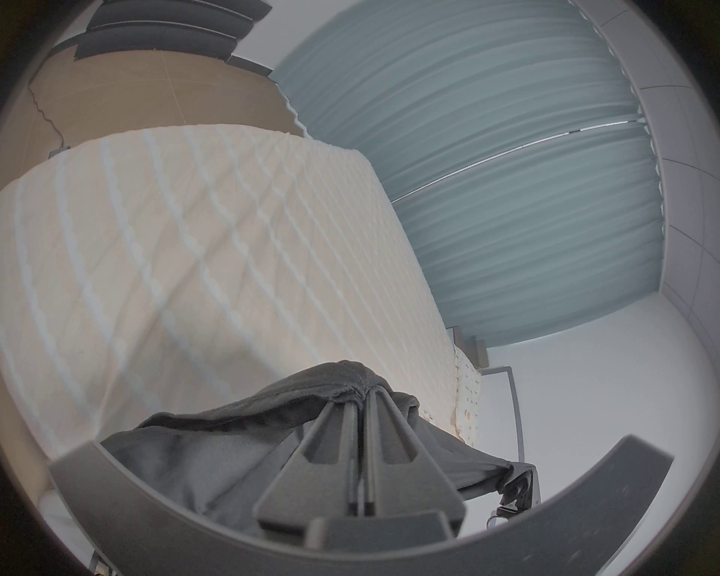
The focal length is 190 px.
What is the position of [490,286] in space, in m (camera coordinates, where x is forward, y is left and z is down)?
(1.465, -1.116, -0.009)

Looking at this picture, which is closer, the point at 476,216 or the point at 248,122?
the point at 248,122

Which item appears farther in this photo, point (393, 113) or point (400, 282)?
point (393, 113)

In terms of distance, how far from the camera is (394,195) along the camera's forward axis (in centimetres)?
138.9

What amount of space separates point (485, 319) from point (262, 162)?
1991mm

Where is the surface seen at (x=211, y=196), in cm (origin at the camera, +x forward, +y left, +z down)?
(25.4, 24.1, -15.0)

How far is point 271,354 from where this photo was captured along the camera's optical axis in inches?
10.98

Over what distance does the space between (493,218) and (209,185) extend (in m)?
1.586

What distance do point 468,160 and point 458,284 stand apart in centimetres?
97.6

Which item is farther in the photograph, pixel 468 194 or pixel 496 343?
pixel 496 343

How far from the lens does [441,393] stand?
916 millimetres

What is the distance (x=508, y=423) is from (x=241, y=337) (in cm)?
176.1

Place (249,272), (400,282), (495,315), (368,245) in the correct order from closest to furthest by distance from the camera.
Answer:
1. (249,272)
2. (368,245)
3. (400,282)
4. (495,315)

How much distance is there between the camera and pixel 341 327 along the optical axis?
1.431ft

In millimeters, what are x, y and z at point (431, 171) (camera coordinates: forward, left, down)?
(1207, -510, -819)

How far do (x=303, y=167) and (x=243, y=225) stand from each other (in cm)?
30.6

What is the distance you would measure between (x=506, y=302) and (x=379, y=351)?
1.563 metres

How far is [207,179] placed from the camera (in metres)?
0.250

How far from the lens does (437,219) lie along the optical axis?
1365 mm

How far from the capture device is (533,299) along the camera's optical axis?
1350 mm

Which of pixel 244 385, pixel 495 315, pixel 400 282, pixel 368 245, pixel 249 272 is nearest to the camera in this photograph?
pixel 244 385

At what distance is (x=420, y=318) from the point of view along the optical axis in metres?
0.950

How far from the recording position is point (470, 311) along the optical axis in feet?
5.416
